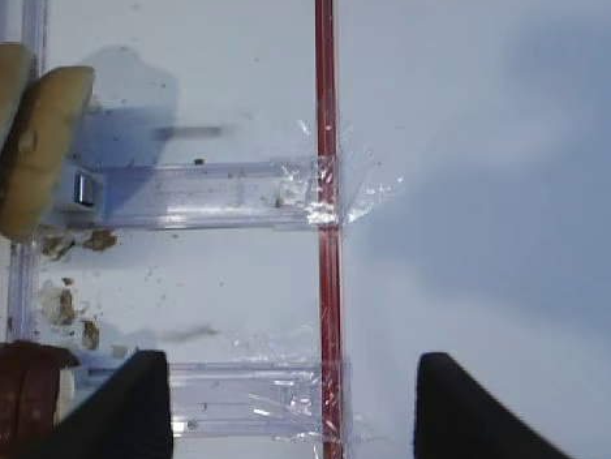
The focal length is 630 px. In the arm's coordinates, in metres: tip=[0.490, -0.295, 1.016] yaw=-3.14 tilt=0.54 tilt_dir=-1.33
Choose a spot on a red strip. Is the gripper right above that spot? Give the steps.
Red strip: pixel (335, 457)
Going straight down, the gripper lands at: (346, 350)
Gap right in the image ≈ -0.006 m
Gap up in the image ≈ -0.052 m
Image right, in the arm's axes = (cos(yaw), sin(yaw)) = (cos(-3.14), sin(-3.14)) = (-1.000, -0.002)
Image up, in the arm's axes = (-sin(yaw), cos(yaw)) = (0.002, -1.000)
Move = gap right × image right + gap up × image up = -0.006 × (-1.000, -0.002) + (-0.052) × (0.002, -1.000) = (0.006, 0.052) m
Goal = tip + move = (0.490, -0.295) + (0.006, 0.052) = (0.496, -0.243) m
Length of the move = √(0.006² + 0.052²) = 0.052 m
Lined up (within 0.02 m)? 0.052 ≥ 0.02, so no
